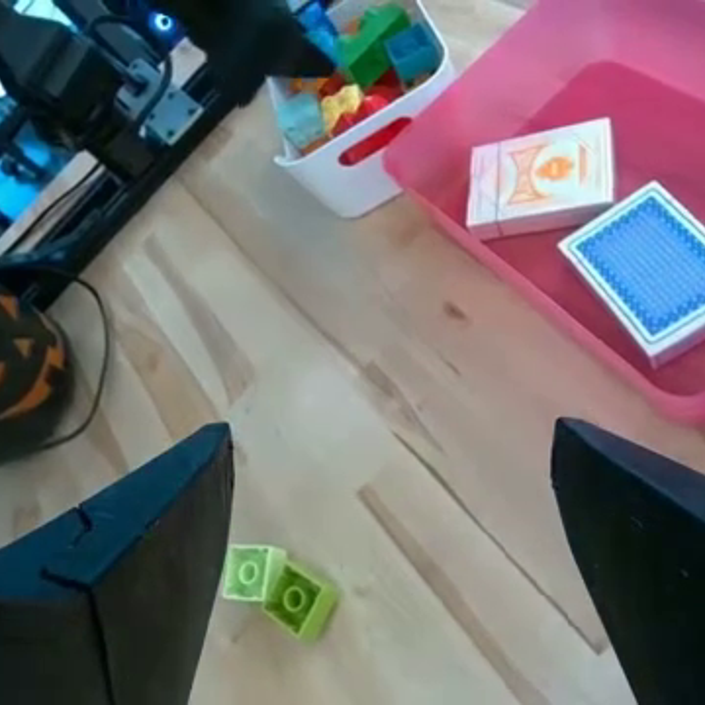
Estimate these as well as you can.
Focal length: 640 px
Operator: Which direction on screen, down or up, brings the blue block located at (x=412, y=46) to the blue square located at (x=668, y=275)?
A. down B. up
Robot: A
Operator: So in this frame, is the green block located at (x=298, y=606) off to the left or the right of the gripper?
A. left B. right
Robot: A
Operator: The blue block located at (x=412, y=46) is fixed in place; which horizontal direction should the green block located at (x=298, y=606) be shifted to reach it?
A. left B. right
Robot: B
Operator: I need the gripper to get away from the green block located at (x=298, y=606). In the image, should it go down or up?
A. up B. down
Robot: A
Operator: Which is it in the photo: is the green block located at (x=298, y=606) to the left or to the right of the blue square?
A. left B. right
Robot: A
